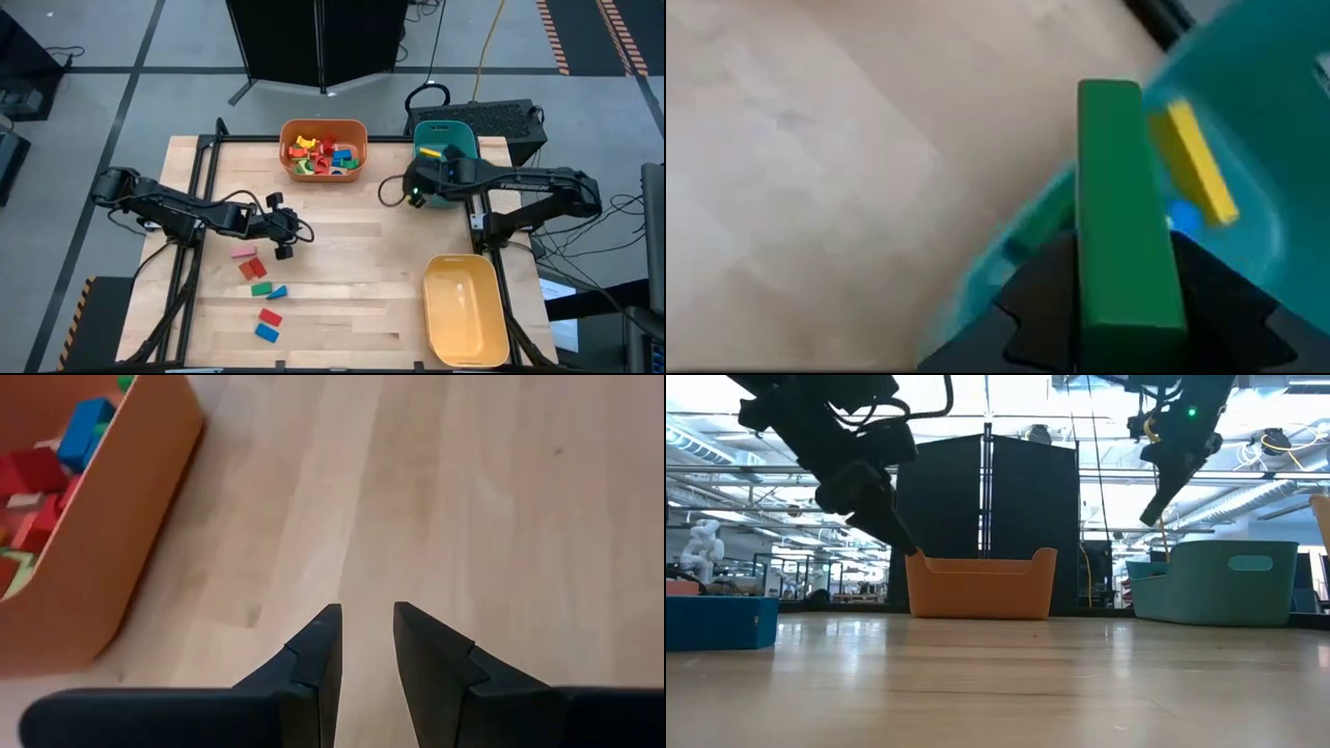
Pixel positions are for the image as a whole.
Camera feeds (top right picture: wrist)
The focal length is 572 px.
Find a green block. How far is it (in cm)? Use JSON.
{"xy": [1114, 240], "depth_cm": 8.9}
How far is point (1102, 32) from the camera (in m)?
0.35
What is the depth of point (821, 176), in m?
0.27
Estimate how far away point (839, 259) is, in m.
0.26
